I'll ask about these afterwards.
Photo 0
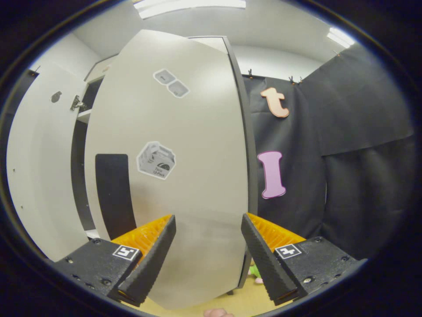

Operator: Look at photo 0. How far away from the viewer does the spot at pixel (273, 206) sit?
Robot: Approx. 29.7 inches.
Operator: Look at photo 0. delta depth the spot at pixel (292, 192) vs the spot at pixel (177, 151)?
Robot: Approx. 20.9 inches.
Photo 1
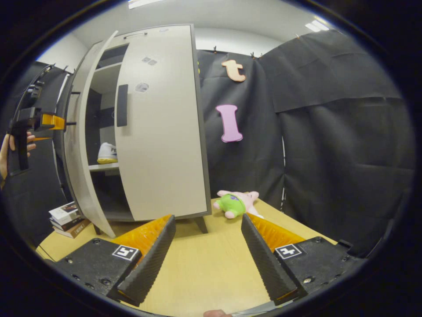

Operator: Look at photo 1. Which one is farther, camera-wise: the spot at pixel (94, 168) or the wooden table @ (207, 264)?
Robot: The spot at pixel (94, 168).
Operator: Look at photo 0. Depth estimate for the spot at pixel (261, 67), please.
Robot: Approx. 38.2 inches.
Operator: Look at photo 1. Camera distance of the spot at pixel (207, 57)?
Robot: Approx. 37.1 inches.
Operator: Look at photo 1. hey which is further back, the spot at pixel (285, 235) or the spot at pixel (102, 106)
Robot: The spot at pixel (102, 106).
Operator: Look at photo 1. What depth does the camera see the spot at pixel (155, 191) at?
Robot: Approx. 15.5 inches.
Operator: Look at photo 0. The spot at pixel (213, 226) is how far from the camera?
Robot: Approx. 9.3 inches.
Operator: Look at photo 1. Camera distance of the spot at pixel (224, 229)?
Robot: Approx. 19.2 inches.
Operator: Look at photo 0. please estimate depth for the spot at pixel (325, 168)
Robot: Approx. 30.0 inches.
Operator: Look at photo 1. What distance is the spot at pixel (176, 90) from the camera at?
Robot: Approx. 15.0 inches.
